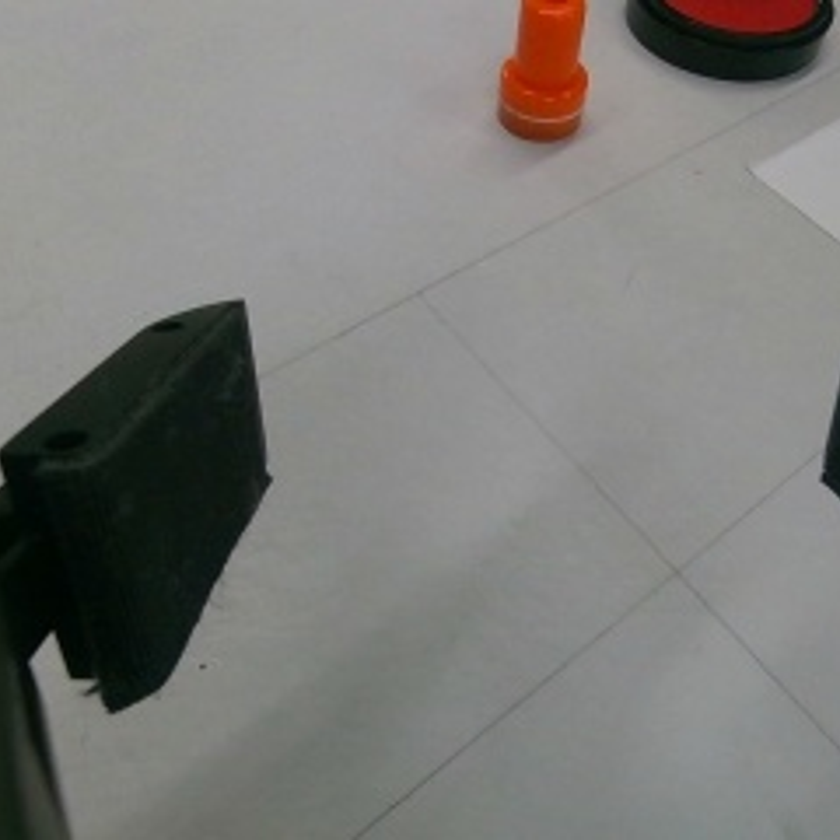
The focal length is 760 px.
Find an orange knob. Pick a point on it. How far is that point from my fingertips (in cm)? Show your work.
Where the fingertips would meet: at (530, 387), depth ≈ 10.8 cm
Orange knob: at (544, 78), depth ≈ 21.3 cm
Forward = object depth − fingertip depth = 21.3 − 10.8 = 10.5 cm
Right of the fingertips ≈ 0.9 cm
Down from the fingertips ≈ -9.1 cm
Straight-line distance = √(forward² + right² + down²) = √(10.5² + 0.9² + (-9.1)²) = 13.9 cm
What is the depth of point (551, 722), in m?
0.137
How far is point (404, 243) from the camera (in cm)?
19.8
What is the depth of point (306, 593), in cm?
14.6
